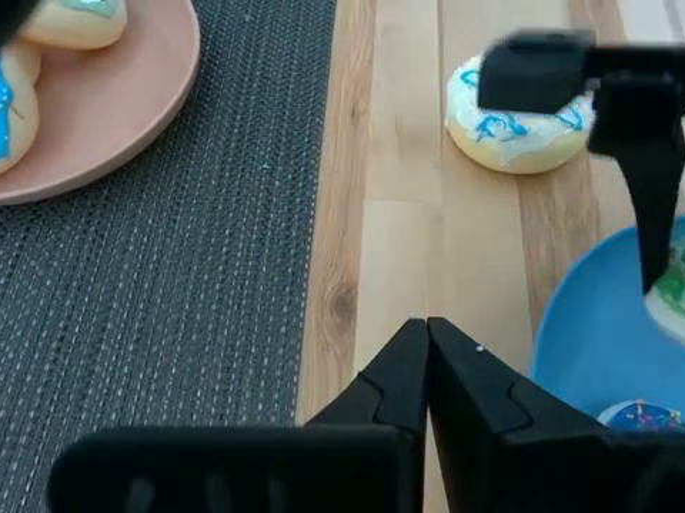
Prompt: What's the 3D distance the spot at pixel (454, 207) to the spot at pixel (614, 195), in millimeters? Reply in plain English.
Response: Estimated: 94 millimetres.

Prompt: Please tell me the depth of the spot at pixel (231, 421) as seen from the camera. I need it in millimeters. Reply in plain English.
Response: Estimated at 209 millimetres.

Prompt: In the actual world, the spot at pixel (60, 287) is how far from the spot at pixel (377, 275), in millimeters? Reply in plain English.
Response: The distance is about 158 millimetres.

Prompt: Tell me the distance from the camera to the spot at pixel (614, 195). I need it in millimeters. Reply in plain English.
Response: 250 millimetres.

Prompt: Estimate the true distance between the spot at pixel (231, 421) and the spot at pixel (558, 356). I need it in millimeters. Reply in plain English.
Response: Roughly 149 millimetres in a straight line.

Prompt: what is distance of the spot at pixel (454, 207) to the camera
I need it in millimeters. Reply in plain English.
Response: Close to 251 millimetres.

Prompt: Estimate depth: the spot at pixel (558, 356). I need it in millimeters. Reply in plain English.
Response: Approximately 198 millimetres.

